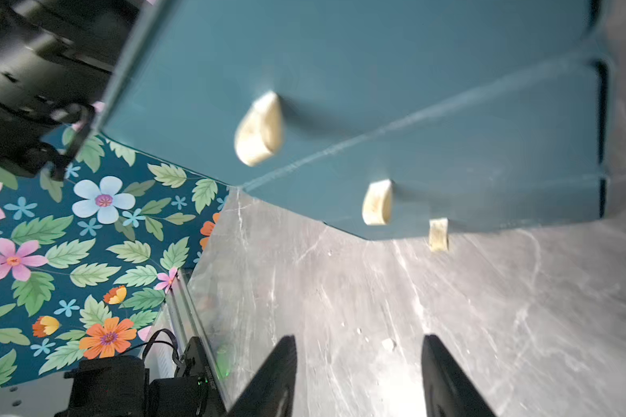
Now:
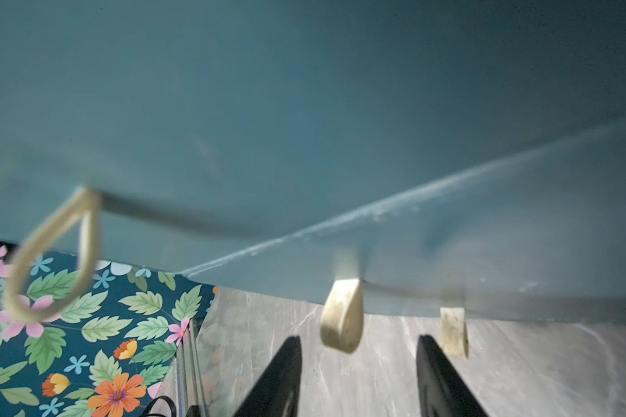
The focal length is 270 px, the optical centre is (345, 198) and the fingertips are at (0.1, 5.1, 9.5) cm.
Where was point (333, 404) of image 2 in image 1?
[335, 311]
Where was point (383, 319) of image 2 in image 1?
[378, 244]
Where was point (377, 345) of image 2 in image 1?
[373, 263]
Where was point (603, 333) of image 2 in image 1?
[534, 234]
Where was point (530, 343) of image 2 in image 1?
[487, 245]
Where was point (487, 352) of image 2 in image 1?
[459, 255]
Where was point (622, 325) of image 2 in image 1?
[546, 226]
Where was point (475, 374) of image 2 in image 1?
[449, 271]
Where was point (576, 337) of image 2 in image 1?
[517, 238]
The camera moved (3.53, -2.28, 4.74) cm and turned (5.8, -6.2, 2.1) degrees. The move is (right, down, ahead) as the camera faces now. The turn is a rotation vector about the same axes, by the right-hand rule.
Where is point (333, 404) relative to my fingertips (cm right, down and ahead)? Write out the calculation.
Same point in image 1: (335, 311)
Lens distortion: small
With the camera's turn undone = (335, 311) rotated by (-5.8, 6.2, -2.1) degrees = (369, 345)
Shift in y = 345 - 404 = -59 px
Pixels from centre = 345 - 198 = 147 px
Depth = (focal length · move down - pixels from centre · move ahead) / shift = (270 · (-2.28) - 147 · 4.74) / (-59) = (-615.6 - 696.78) / (-59) = -1312.38 / (-59) = 22.2 cm
Right of the camera ≈ -1.1 cm
Down from the camera ≈ 15.9 cm
From the fingertips = (right, down, depth) - fingertips = (-1.1, 15.9, 22.2) - (0.1, 5.1, 9.5) = (-1.2, 10.8, 12.7) cm
Between the fingers? no
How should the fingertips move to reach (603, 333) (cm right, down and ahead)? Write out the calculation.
Same point in image 1: (534, 234)
Lens distortion: small
With the camera's turn undone = (534, 234) rotated by (-5.8, 6.2, -2.1) degrees = (587, 259)
Shift in y = 259 - 333 = -74 px
Pixels from centre = 259 - 198 = 61 px
Depth = (focal length · move down - pixels from centre · move ahead) / shift = (270 · (-2.28) - 61 · 4.74) / (-74) = (-615.6 - 289.14) / (-74) = -904.74 / (-74) = 12.2 cm
Right of the camera ≈ 11.7 cm
Down from the camera ≈ 5.7 cm
From the fingertips = (right, down, depth) - fingertips = (11.7, 5.7, 12.2) - (0.1, 5.1, 9.5) = (11.6, 0.6, 2.7) cm
Between the fingers? no
